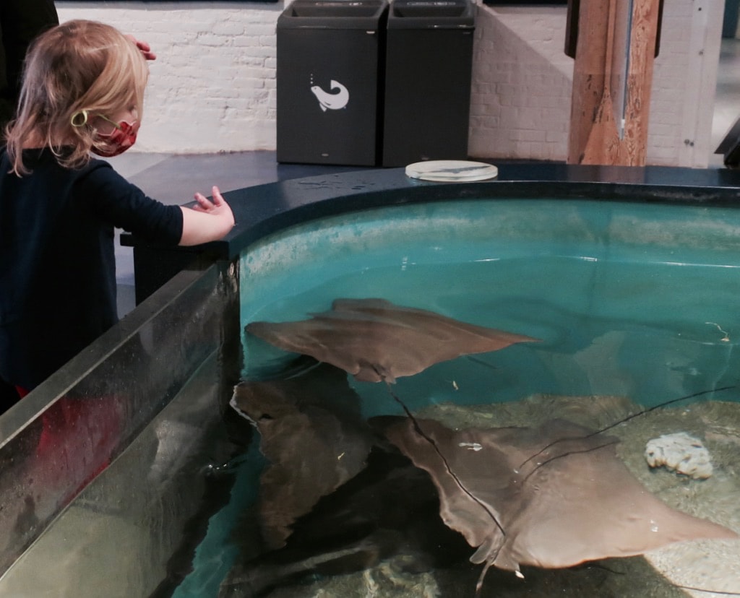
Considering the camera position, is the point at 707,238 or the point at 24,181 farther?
the point at 707,238

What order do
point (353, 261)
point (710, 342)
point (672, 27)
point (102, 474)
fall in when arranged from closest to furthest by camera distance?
1. point (102, 474)
2. point (710, 342)
3. point (353, 261)
4. point (672, 27)

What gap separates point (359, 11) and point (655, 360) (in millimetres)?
4025

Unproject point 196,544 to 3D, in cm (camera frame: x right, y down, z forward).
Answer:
(-34, 48, 161)

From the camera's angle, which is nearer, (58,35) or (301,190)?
(58,35)

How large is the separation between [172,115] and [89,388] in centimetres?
548

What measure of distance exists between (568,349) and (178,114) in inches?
188

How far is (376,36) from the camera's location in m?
5.54

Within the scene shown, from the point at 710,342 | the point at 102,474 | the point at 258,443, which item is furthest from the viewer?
the point at 710,342

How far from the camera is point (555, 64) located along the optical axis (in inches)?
234

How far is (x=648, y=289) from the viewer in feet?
9.88

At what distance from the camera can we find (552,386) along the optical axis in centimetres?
227

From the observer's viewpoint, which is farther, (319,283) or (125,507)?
(319,283)

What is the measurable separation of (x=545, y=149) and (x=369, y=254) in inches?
136

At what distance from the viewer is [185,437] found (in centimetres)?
182

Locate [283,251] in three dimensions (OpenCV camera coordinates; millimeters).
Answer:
(-288, -158, 2742)

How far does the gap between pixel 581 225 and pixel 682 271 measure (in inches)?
16.7

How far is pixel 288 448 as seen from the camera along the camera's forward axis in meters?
1.89

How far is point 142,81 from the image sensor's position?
1.56 meters

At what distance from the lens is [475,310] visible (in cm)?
278

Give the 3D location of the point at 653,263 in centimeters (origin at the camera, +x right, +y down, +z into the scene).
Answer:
(112, -14, 324)

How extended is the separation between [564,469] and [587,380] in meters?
0.59

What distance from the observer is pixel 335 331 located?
2.47 m
